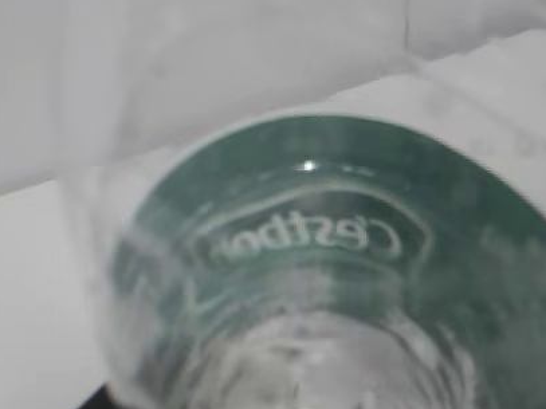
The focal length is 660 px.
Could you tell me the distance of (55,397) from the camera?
0.825 ft

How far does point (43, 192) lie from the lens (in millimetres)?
377

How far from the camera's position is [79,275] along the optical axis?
0.314 m

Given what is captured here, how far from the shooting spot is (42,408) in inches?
9.72

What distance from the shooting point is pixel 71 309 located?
29.4 centimetres

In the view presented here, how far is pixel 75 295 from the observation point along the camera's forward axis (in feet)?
0.990

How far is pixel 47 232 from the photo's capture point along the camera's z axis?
1.125 ft
